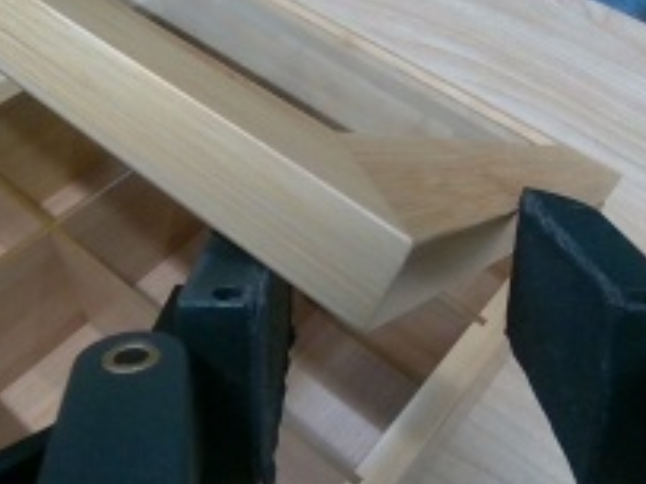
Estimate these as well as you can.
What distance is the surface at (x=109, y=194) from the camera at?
Approximately 0.263 meters.

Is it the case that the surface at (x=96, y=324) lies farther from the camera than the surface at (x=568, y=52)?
No

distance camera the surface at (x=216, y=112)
About 0.089 meters.

